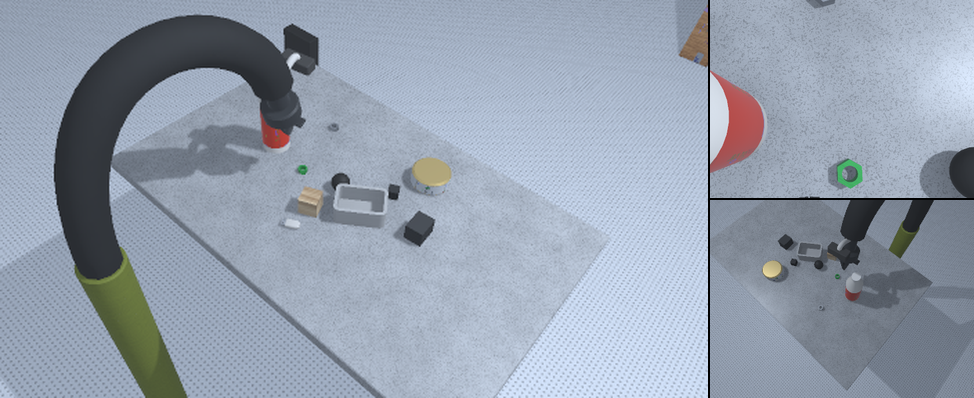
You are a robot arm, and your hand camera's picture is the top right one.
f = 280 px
[request] What's the camera's distance to the nut at <852, 181>?
[A] 44.9 cm
[B] 22.3 cm
[reply] [B] 22.3 cm
[request] Find the depth of the spot at <940, 69>.
[A] 15.4 cm
[B] 25.1 cm
[reply] [B] 25.1 cm
[request] Estimate the distance between the camera and the spot at <787, 129>.
[A] 34.8 cm
[B] 23.2 cm
[C] 52.4 cm
[reply] [B] 23.2 cm
[request] Report the depth value at the spot at <890, 150>.
[A] 11.7 cm
[B] 23.8 cm
[C] 5.7 cm
[D] 48.6 cm
[reply] [B] 23.8 cm
[request] Along the viewing direction, how far away is the spot at <847, 187>?
[A] 44.6 cm
[B] 23.1 cm
[C] 86.1 cm
[D] 166.1 cm
[reply] [B] 23.1 cm
[request] What distance separates the spot at <811, 21> from the camera?
[A] 24.5 cm
[B] 38.5 cm
[reply] [A] 24.5 cm
[request] how far is the nut at <852, 181> from the spot at <890, 150> in real life
[A] 7.8 cm
[B] 4.2 cm
[C] 2.2 cm
[D] 14.7 cm
[reply] [B] 4.2 cm
